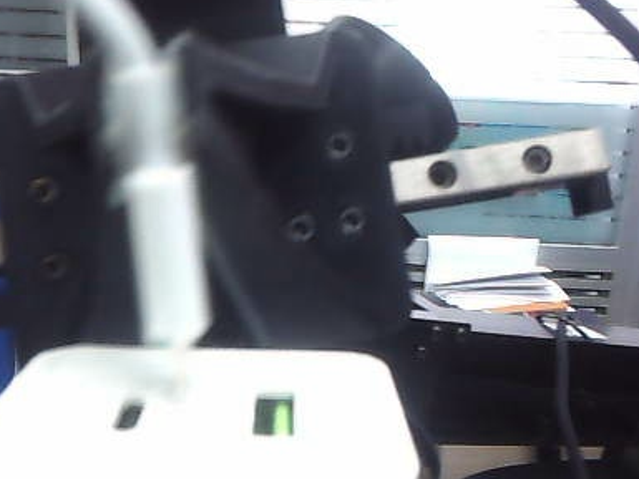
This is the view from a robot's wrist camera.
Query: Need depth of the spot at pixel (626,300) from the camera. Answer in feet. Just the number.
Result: 7
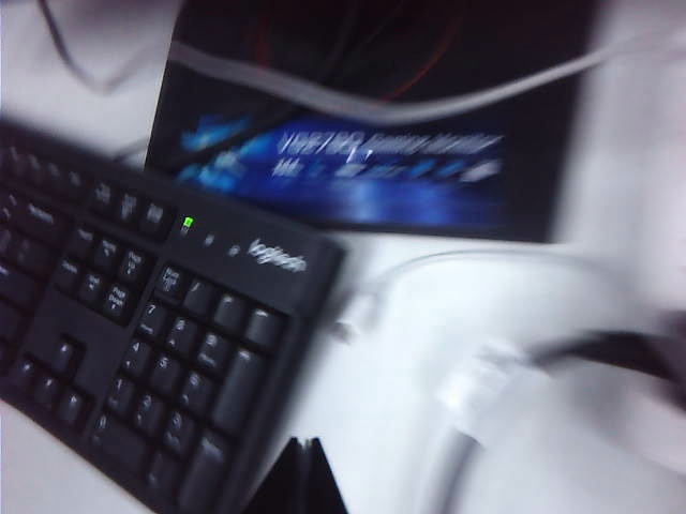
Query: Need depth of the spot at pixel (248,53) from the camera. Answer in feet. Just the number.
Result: 1
